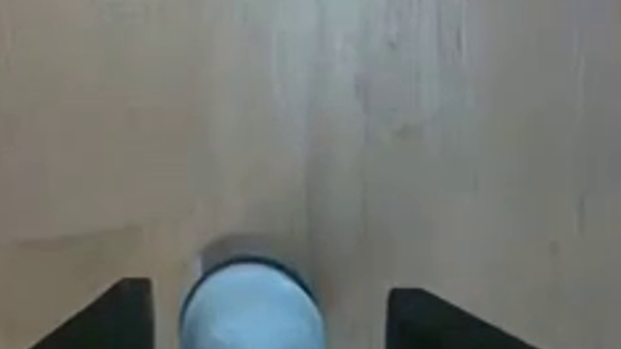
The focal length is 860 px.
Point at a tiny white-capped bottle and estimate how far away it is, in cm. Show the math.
Location: (252, 342)
Edges: (181, 334), (326, 334)
Apparent size = 326 - 181 = 145 px
Actual size ≈ 1.9 cm
Distance from the camera = focal length * actual size / apparent size = 860 * 1.9 / 145 = 11.3 cm
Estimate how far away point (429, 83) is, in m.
0.133
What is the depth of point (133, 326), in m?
0.093
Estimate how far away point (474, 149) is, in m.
0.134
